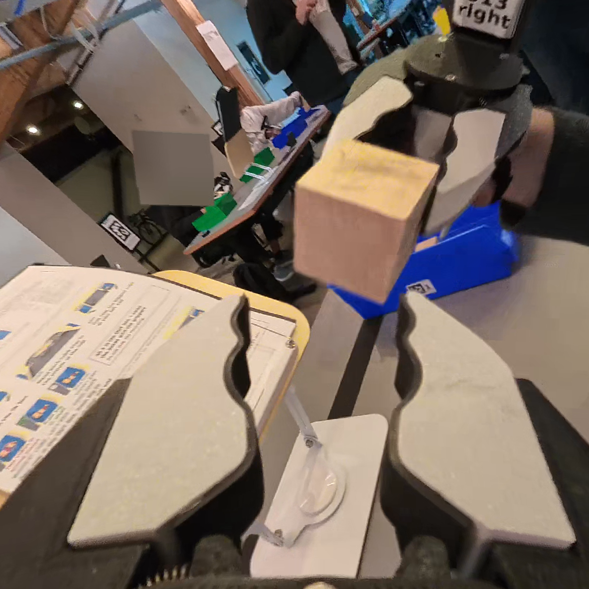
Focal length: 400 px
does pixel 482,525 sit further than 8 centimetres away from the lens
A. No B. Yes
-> A
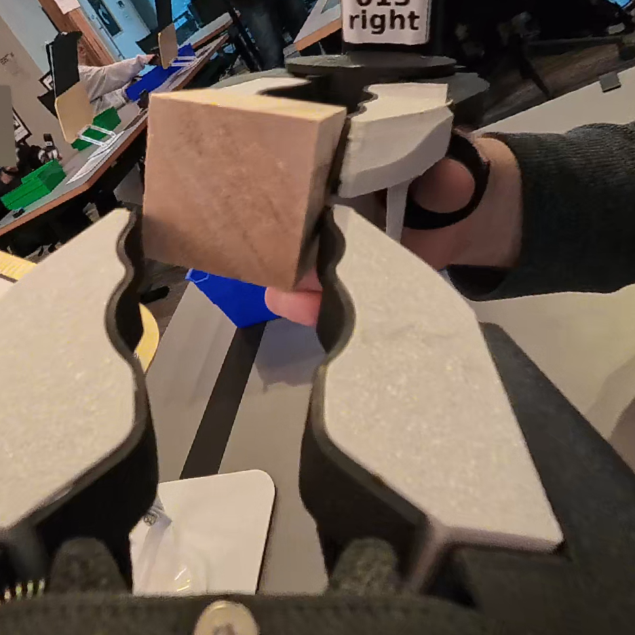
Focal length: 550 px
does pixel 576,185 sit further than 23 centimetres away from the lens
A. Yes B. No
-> A
